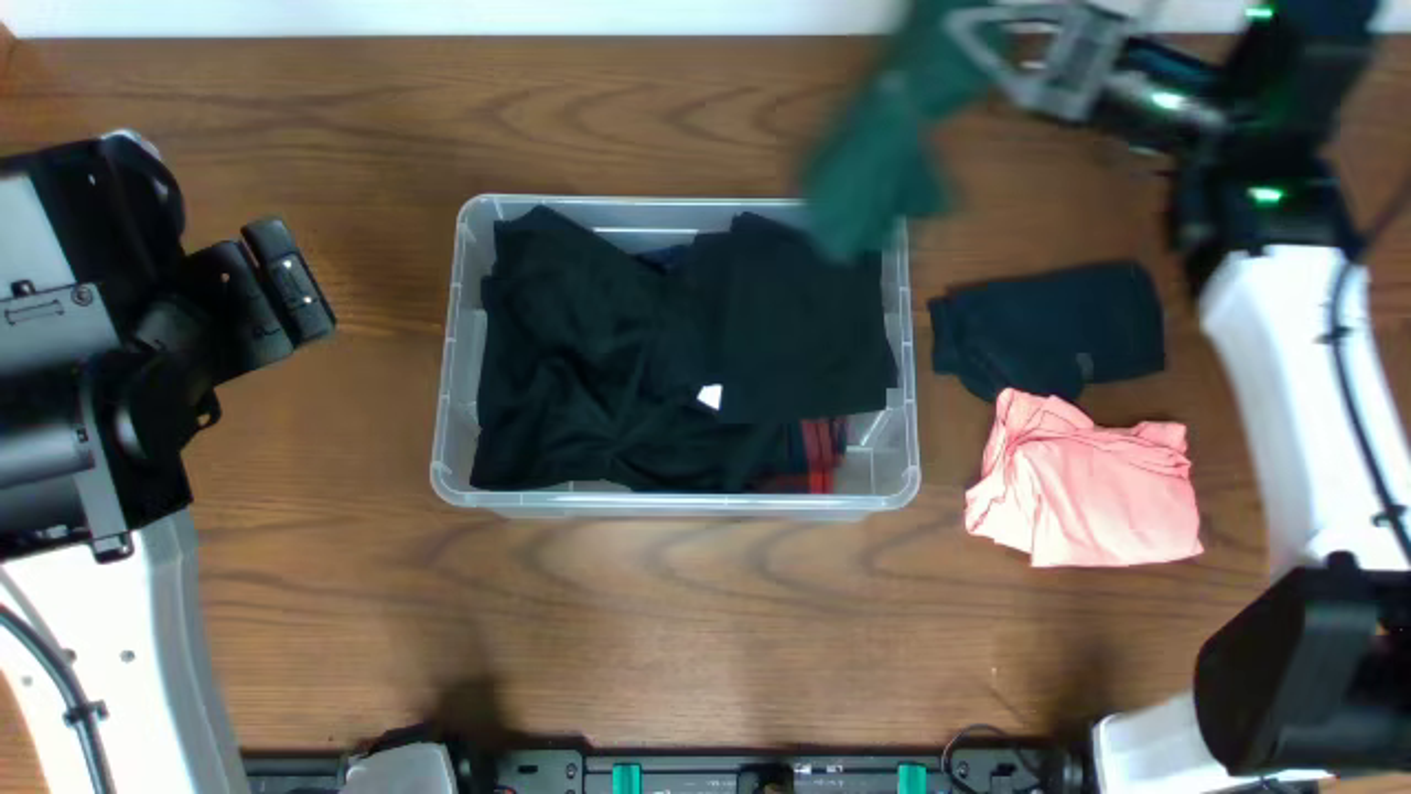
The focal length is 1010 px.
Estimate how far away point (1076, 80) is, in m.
0.605
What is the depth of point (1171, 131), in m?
0.581
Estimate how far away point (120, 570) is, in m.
0.341
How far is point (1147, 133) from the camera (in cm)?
58.5
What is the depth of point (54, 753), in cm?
34.5
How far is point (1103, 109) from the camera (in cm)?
58.8
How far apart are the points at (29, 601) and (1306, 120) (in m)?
0.607
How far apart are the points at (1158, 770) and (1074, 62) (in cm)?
42.3
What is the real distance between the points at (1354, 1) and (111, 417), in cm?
58.1
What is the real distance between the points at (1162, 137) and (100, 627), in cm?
57.6
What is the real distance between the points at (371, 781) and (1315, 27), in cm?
67.1
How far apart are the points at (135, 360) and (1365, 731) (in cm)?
53.1
